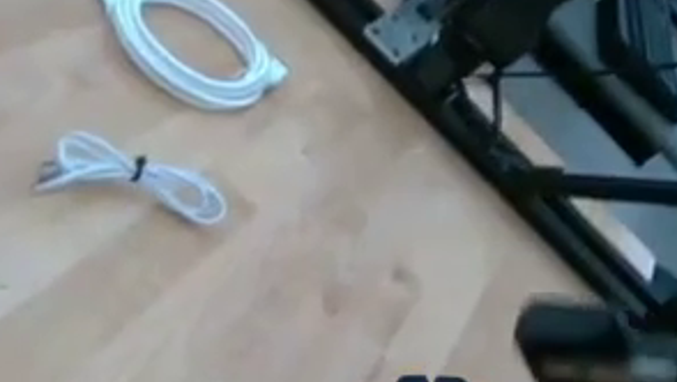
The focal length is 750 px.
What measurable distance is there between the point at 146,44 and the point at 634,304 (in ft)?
1.858

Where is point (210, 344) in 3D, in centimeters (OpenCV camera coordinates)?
(-8.0, 9.7, 46.6)

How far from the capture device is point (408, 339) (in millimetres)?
578

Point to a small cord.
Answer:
(141, 178)

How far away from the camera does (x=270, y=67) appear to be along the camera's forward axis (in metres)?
0.663

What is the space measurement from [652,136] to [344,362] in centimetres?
70.7

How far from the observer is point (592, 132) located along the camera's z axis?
1.063 m

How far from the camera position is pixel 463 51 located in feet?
2.577

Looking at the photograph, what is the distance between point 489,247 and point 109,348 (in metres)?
0.412

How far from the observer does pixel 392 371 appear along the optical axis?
1.786ft

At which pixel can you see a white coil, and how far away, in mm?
(194, 40), 645 mm

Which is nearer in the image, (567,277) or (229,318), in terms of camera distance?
(229,318)

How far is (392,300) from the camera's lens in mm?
593

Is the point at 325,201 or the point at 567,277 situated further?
the point at 567,277

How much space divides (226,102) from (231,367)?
23.0cm

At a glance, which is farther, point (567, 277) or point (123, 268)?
point (567, 277)

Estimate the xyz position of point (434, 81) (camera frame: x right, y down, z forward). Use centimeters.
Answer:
(10.3, -11.5, 81.3)

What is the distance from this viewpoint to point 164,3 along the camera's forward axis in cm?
65.2

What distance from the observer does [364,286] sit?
0.584m
